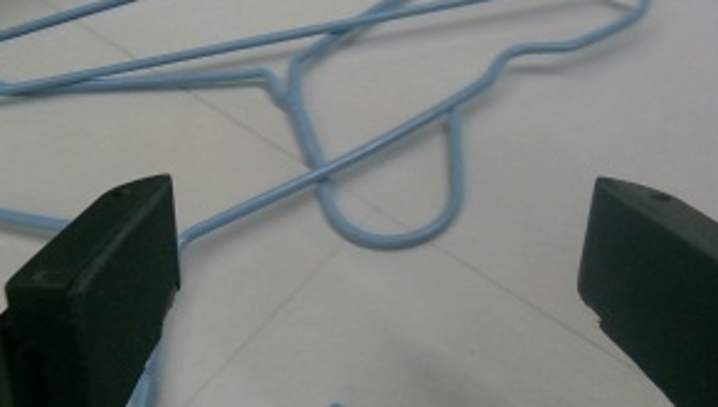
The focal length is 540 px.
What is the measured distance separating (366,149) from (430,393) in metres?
0.09

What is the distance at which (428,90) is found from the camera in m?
0.22

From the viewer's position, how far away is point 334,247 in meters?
0.18

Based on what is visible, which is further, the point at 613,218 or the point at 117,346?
the point at 613,218

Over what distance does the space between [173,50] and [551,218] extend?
18.2 cm

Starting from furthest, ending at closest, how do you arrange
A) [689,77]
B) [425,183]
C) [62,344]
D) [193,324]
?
[689,77] → [425,183] → [193,324] → [62,344]

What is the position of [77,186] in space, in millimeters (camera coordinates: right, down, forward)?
(-109, -7, 201)

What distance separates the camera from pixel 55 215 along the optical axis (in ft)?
0.63

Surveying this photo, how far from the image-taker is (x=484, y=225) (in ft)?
0.58

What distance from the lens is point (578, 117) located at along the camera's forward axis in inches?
7.93

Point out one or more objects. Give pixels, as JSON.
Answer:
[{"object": "crossed hangers", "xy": [326, 72]}]

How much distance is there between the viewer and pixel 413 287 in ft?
0.55

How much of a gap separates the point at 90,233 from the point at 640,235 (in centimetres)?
8.4

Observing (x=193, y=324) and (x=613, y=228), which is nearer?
(x=613, y=228)

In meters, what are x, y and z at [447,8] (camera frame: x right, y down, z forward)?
(0.040, -0.090, 0.245)

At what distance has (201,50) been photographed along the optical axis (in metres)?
0.24

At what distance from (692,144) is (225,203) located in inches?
6.48

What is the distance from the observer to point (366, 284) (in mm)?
168
